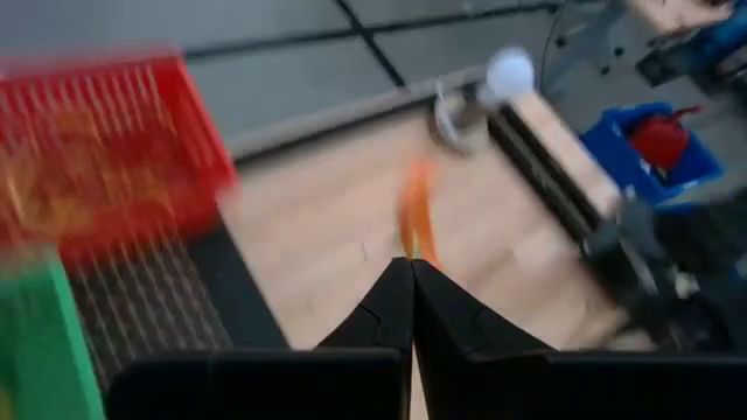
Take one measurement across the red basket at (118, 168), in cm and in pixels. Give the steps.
True span ≈ 11.6 cm
Opposite edges: (100, 63), (122, 243)
Apparent span = sqrt((122 - 100)^2 + (243 - 63)^2) = 181 px
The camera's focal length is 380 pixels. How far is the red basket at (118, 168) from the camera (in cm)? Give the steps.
Depth = focal length * true span / apparent span = 380 * 11.6 / 181 = 24.4 cm
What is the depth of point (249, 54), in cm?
163.9
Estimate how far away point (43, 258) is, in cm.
17.5
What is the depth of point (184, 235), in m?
0.251
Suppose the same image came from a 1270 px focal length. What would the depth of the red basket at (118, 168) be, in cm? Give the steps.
Depth = focal length * true span / apparent span = 1270 * 11.6 / 181 = 81.4 cm
